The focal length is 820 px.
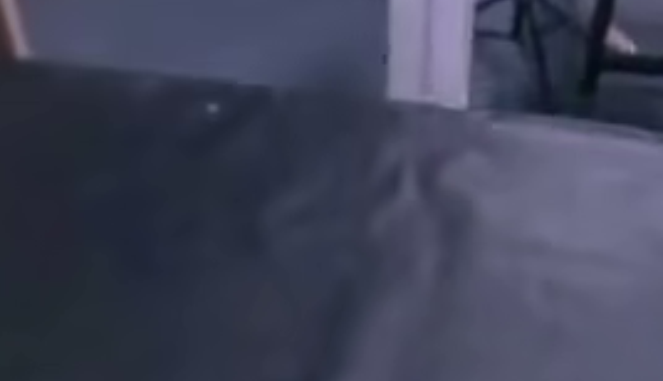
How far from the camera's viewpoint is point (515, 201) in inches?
17.20

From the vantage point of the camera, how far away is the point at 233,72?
2413mm

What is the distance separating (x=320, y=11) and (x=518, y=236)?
2.46m

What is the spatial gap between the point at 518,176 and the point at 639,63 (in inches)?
75.36

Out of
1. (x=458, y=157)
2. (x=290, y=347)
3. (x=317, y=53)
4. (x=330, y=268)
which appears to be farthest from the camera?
(x=317, y=53)

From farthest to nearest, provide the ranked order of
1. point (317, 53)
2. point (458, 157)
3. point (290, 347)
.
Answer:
point (317, 53) > point (458, 157) > point (290, 347)

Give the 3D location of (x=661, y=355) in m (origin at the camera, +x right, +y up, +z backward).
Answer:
(0.136, -0.069, -0.347)

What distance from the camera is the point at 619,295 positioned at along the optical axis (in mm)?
378

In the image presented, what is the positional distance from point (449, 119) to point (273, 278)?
6.99 inches

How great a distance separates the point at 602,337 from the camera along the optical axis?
0.35 meters

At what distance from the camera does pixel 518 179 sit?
0.45 meters

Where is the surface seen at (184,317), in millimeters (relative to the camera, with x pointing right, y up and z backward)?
(-67, -58, -361)

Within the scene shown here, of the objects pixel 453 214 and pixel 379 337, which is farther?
pixel 453 214

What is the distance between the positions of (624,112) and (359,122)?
5.908 ft

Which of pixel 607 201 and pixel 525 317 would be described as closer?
pixel 525 317

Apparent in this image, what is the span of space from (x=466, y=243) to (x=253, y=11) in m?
2.50

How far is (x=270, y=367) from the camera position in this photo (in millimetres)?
337

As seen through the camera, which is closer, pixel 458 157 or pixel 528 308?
pixel 528 308

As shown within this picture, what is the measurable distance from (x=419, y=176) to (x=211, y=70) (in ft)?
6.71

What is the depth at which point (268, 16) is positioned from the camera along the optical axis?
108.76 inches

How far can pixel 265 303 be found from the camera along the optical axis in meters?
0.37

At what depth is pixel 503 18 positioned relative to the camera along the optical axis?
8.639ft

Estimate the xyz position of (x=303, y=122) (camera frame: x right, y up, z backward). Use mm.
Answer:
(-19, 41, -507)
